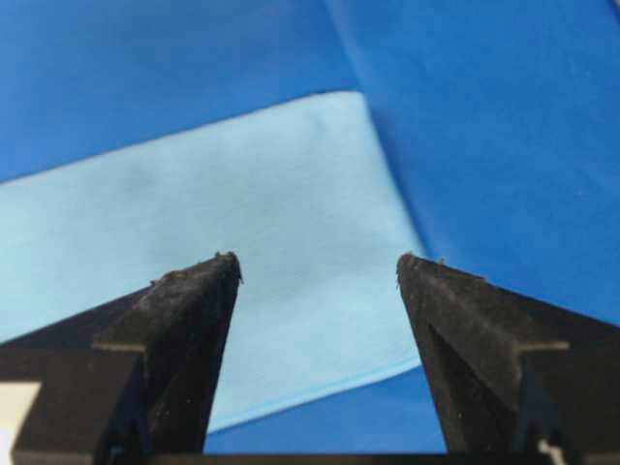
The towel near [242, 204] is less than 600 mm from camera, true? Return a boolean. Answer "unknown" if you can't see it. True
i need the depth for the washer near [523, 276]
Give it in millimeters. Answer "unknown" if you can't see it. unknown
